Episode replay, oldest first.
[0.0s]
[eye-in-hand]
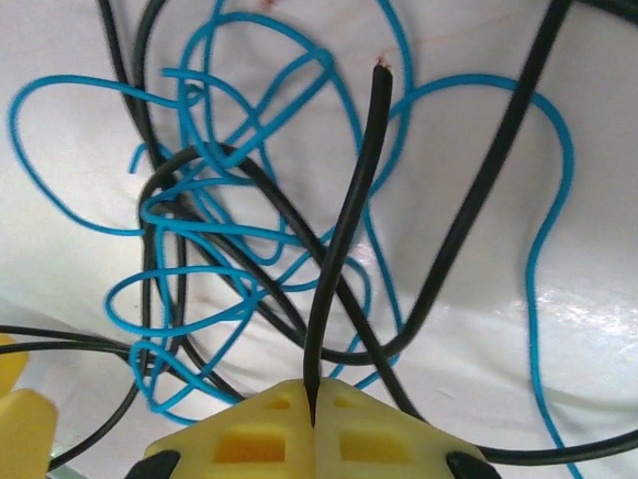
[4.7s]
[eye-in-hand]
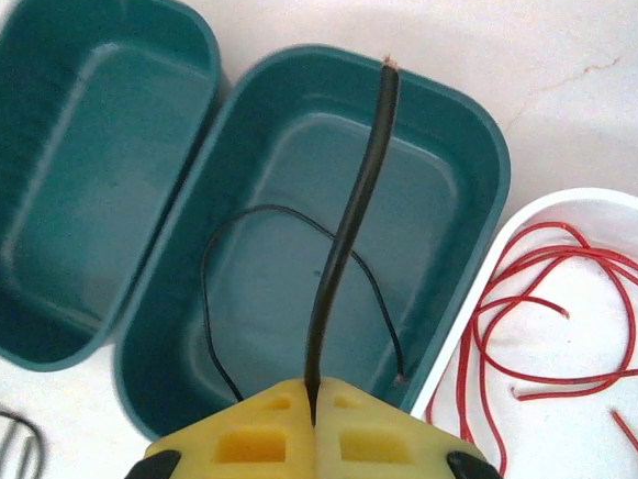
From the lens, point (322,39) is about 12 inches away.
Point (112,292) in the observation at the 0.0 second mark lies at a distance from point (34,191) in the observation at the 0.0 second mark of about 2 inches.
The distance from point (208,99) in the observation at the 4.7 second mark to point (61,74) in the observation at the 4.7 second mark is 6 inches.
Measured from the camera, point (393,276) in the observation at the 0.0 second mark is 4 inches away.
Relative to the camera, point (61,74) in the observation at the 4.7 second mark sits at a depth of 13 inches.
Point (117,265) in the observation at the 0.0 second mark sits 6 inches from the camera.
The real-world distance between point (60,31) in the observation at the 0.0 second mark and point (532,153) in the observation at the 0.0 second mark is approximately 5 inches.
